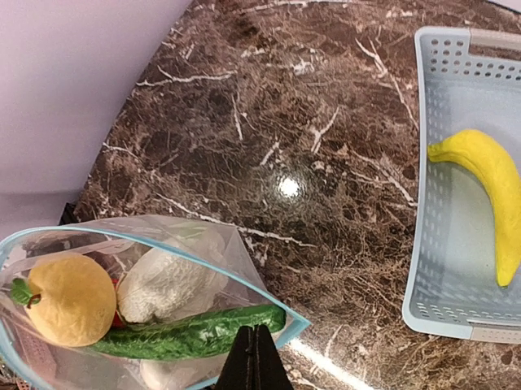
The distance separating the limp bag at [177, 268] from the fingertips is 108 mm.
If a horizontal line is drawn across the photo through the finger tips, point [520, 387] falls below it.
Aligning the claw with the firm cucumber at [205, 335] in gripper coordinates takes 27 mm to the left and 43 mm down.
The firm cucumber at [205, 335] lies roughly 59 mm from the fingertips.
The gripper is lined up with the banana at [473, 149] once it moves 206 mm to the right and 39 mm up.
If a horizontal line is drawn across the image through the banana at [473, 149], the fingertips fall below it.
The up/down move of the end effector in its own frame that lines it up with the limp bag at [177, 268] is 40 mm down.
